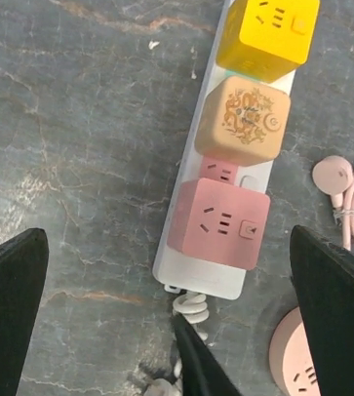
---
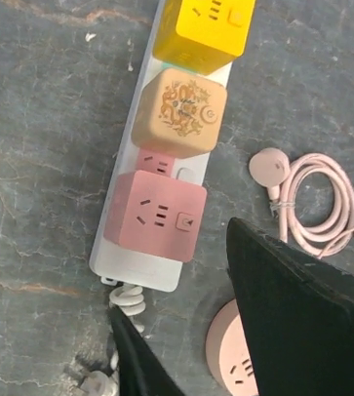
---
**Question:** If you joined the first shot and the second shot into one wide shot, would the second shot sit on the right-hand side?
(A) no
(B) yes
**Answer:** (B)

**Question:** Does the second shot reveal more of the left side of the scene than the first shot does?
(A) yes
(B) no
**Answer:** (B)

